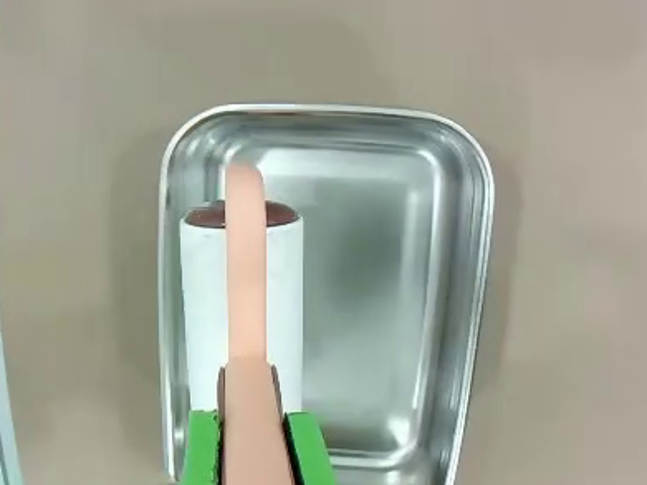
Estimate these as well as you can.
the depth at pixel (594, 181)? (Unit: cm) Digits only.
27.0
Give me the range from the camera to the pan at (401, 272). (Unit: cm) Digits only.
28.2
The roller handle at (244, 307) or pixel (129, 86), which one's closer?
roller handle at (244, 307)
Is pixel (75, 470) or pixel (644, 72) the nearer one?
pixel (644, 72)
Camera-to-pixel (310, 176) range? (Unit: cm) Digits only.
27.9
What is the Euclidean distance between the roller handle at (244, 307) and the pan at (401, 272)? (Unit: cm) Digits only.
13.1
